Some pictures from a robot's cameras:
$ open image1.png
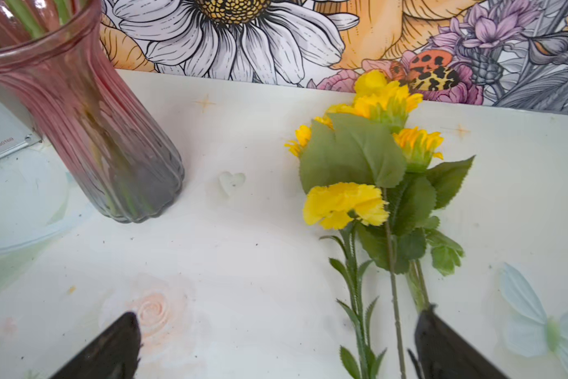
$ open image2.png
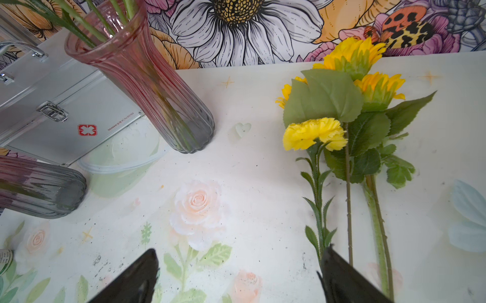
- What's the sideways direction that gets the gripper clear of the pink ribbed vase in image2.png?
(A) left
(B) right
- B
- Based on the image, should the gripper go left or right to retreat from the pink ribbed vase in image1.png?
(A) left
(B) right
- B
